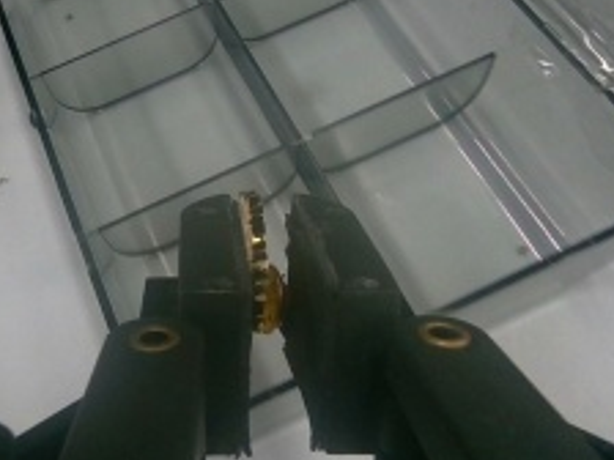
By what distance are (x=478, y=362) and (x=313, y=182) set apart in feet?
0.373

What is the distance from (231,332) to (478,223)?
11.8 cm

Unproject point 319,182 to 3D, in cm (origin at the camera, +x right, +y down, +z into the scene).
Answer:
(0.3, -1.4, 17.9)

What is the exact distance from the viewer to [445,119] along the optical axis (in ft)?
0.640

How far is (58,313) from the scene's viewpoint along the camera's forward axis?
6.70 inches

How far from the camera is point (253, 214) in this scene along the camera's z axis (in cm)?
10.7

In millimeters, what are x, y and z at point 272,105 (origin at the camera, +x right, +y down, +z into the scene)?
(-12, -41, 197)

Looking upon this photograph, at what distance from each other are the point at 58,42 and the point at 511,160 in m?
0.164

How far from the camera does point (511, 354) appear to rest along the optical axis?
0.166 meters

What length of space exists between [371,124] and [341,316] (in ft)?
0.358

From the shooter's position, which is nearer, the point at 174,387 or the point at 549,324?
the point at 174,387

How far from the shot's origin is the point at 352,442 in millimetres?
84

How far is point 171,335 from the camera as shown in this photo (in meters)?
0.074

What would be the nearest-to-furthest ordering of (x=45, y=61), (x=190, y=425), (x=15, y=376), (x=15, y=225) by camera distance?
(x=190, y=425)
(x=15, y=376)
(x=15, y=225)
(x=45, y=61)

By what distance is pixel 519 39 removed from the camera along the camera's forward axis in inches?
8.19

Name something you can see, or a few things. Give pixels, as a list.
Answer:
- small gold toothed wheel [261, 264]
- clear divided box [352, 75]

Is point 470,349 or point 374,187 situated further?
point 374,187

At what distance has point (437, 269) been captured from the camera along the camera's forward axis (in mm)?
175
